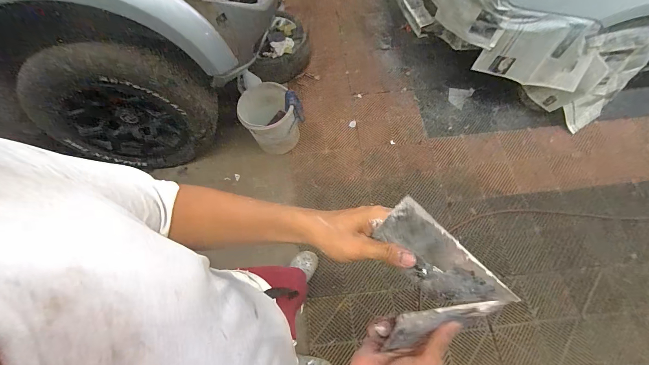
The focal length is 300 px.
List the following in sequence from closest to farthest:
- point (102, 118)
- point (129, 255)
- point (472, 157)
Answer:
point (129, 255) → point (102, 118) → point (472, 157)

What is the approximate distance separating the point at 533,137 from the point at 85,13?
2.127 metres

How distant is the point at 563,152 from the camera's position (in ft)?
5.427

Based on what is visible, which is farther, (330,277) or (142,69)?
(330,277)

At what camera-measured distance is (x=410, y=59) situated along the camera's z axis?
2025 millimetres

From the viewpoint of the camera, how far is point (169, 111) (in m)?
1.440

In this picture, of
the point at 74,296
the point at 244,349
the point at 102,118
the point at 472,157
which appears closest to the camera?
the point at 74,296

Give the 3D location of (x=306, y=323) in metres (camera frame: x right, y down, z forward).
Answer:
(-0.083, 0.653, 1.398)

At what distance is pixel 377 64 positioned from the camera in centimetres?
203.9

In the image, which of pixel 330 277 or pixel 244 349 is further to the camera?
pixel 330 277

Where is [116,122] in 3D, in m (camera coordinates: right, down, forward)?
(-0.986, -0.283, 1.437)

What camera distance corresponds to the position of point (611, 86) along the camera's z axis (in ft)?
5.297

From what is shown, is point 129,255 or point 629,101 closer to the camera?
point 129,255

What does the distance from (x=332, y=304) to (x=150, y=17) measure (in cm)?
135.1

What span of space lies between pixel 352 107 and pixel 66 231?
1800mm

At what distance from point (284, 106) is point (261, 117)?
0.559ft

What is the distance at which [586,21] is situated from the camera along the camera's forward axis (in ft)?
4.136

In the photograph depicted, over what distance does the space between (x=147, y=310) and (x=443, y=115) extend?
1908mm

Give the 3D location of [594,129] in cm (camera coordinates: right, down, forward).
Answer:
(167.6, -32.5, 187.7)

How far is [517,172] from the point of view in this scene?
65.03 inches

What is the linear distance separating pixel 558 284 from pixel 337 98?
4.975ft

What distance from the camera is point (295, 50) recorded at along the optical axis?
6.539ft

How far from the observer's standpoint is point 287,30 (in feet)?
6.405
